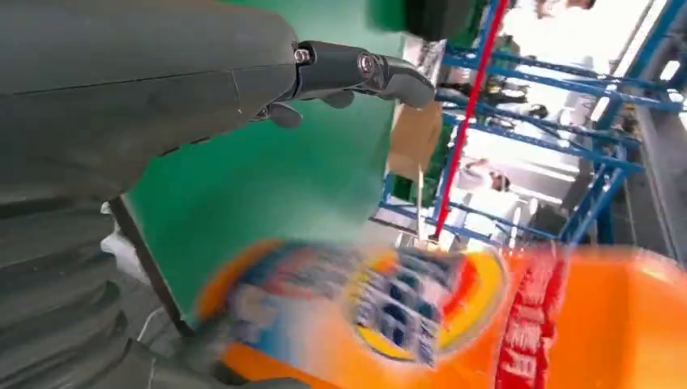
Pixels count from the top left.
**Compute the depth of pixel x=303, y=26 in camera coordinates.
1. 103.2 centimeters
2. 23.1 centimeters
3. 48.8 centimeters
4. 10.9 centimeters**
3. 48.8 centimeters

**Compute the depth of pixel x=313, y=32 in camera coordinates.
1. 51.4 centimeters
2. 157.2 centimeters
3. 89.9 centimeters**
1. 51.4 centimeters

